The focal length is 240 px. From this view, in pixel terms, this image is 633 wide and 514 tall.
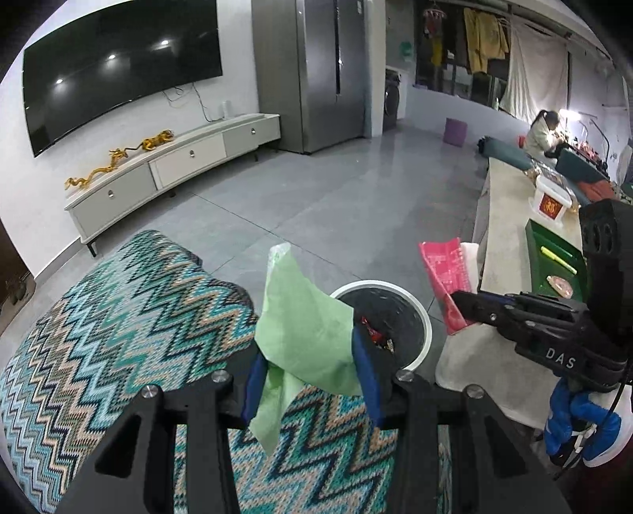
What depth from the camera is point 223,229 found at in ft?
3.957

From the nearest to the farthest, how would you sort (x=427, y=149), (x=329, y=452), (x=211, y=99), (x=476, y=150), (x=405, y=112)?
(x=329, y=452) < (x=211, y=99) < (x=427, y=149) < (x=476, y=150) < (x=405, y=112)

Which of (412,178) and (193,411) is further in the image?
(412,178)

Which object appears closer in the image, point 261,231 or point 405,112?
point 261,231

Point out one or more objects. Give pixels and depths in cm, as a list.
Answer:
- green plastic wrapper (301, 336): 9.4 cm
- zigzag-patterned cushion (119, 336): 23.3 cm

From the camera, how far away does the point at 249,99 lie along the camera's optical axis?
1.791 metres

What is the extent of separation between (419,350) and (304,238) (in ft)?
2.556

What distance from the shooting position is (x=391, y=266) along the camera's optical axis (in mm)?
976

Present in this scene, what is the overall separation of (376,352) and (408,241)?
3.594ft

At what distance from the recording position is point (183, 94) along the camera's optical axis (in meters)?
1.312

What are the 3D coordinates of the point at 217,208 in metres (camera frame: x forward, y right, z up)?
(1.366, -0.581, 0.347)

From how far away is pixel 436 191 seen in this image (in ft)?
4.930

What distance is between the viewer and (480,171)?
1.947 metres

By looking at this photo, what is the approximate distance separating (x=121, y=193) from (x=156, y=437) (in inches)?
65.68

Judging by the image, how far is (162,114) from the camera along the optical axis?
128.0cm

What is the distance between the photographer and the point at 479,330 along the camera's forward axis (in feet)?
1.320

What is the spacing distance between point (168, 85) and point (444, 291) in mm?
2000

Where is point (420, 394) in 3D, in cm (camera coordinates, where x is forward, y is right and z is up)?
(6.6, 3.5, -4.2)
